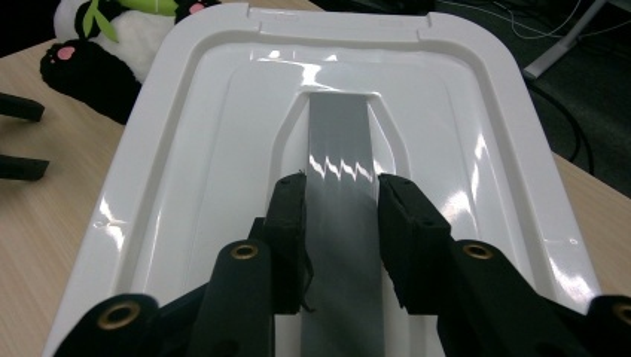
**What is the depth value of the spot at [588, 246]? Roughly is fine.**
33 centimeters

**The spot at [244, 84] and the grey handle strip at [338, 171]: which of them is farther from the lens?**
the spot at [244, 84]

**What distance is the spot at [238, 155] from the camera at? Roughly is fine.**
17 centimeters

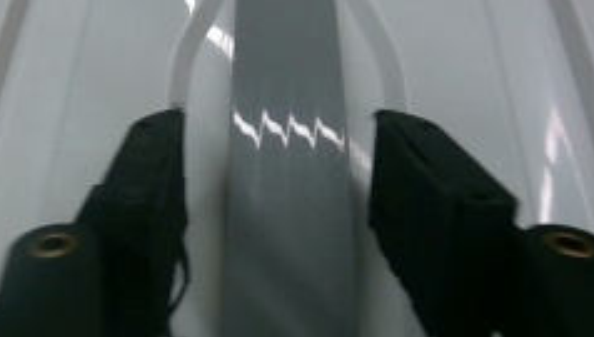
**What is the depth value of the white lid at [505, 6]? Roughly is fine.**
15 centimeters

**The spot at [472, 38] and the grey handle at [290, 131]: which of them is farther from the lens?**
the spot at [472, 38]

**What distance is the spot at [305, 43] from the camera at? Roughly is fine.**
12 centimeters

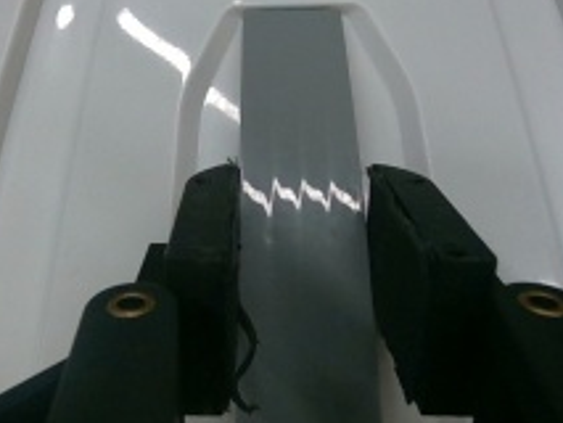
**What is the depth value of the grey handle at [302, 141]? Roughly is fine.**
14 centimeters

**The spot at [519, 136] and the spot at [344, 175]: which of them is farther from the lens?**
the spot at [519, 136]

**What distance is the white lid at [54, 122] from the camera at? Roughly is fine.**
17 centimeters

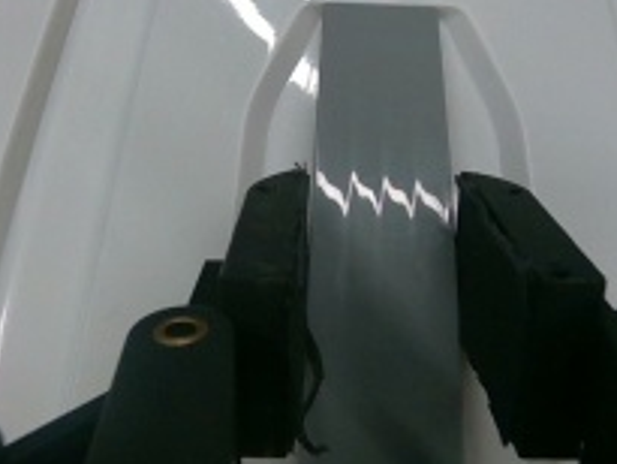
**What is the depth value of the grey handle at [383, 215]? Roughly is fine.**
13 centimeters

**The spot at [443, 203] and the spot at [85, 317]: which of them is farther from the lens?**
the spot at [85, 317]

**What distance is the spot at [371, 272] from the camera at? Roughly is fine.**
12 centimeters

